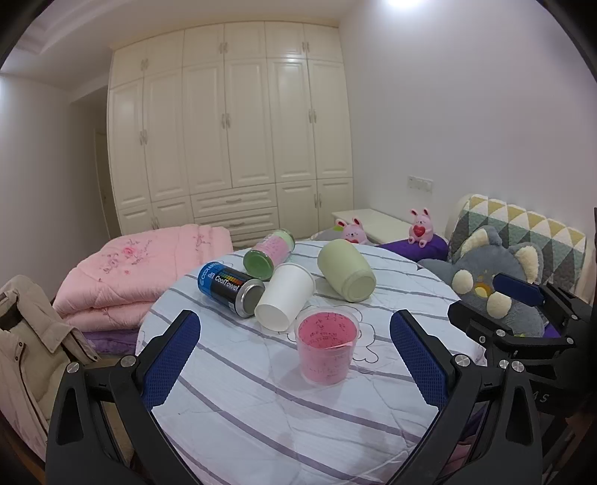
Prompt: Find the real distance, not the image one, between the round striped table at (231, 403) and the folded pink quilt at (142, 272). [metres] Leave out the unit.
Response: 0.866

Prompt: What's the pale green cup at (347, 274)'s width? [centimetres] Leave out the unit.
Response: 7.1

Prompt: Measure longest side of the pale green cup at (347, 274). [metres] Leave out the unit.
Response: 0.119

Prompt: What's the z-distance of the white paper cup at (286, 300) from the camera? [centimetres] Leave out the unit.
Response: 29.5

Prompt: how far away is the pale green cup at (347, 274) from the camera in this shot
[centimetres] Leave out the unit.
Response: 34.0

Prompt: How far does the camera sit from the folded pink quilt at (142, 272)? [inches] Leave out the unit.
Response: 32.6

